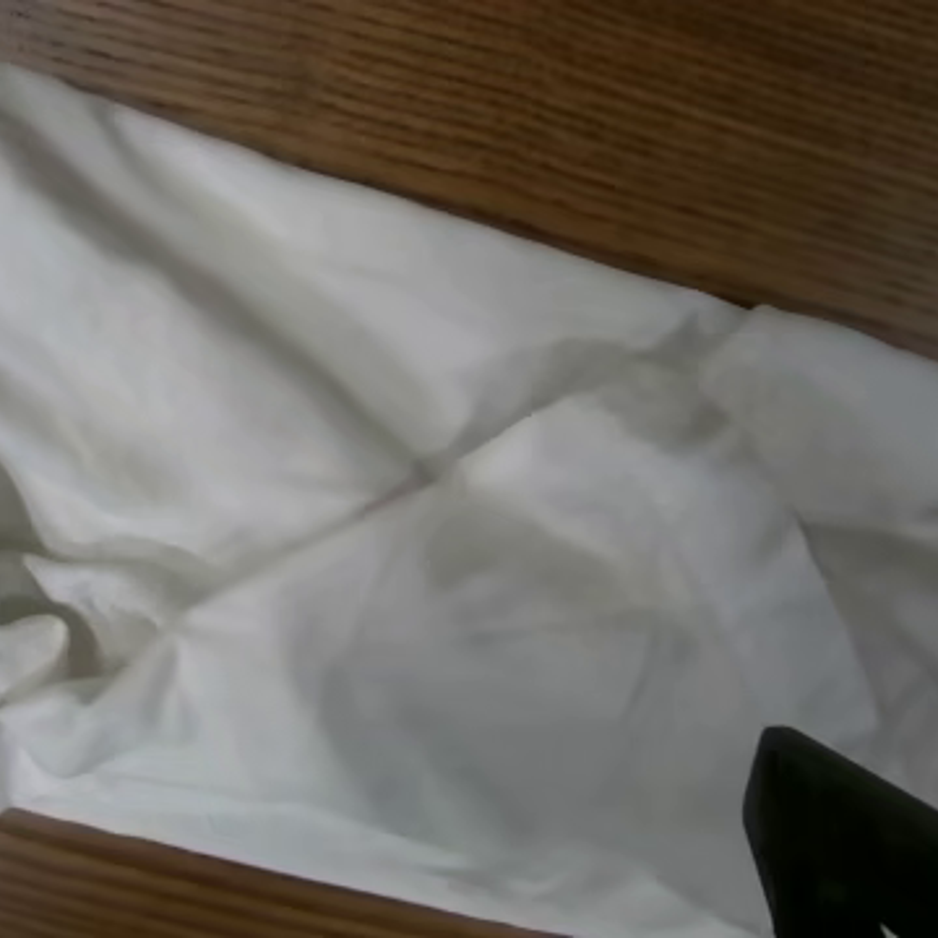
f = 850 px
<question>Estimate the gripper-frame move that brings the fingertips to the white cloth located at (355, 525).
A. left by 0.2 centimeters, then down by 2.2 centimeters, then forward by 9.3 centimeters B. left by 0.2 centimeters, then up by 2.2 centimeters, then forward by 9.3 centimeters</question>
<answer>A. left by 0.2 centimeters, then down by 2.2 centimeters, then forward by 9.3 centimeters</answer>
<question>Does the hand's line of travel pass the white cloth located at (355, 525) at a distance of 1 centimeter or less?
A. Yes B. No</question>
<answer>B. No</answer>
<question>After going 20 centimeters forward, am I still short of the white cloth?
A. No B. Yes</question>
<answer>A. No</answer>
